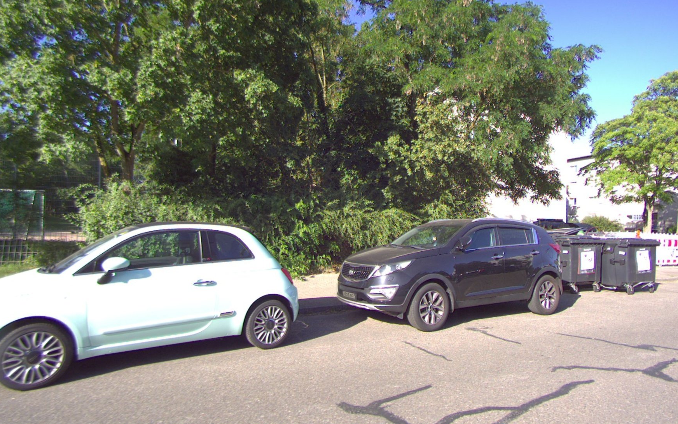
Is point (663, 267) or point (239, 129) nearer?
point (239, 129)

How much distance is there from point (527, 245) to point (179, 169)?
40.7 feet

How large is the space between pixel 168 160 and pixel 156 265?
11460 millimetres

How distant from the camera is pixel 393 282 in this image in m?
5.42

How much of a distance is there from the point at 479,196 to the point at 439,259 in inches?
282

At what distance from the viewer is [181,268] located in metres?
4.14

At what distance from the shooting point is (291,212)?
959cm

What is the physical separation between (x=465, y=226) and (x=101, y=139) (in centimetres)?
984

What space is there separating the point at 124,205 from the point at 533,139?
11.0m

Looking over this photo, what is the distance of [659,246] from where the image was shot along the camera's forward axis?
16.9 m

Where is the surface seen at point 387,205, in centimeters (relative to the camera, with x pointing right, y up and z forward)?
(144, 20, 1153)

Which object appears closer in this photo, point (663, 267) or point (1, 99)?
point (1, 99)

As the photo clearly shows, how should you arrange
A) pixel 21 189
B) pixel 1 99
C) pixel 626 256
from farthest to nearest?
pixel 21 189 > pixel 626 256 > pixel 1 99

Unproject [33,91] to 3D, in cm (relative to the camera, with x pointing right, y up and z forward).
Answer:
(-522, 197, 651)

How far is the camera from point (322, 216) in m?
10.3

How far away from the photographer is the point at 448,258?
5888 mm

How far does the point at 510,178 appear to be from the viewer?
14989mm

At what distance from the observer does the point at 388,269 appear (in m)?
5.54

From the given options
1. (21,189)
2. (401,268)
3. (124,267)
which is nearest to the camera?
(124,267)

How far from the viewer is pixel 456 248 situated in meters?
5.82

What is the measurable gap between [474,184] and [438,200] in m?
1.39

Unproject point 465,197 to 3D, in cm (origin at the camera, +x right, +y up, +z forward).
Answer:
(402, 44, 1229)
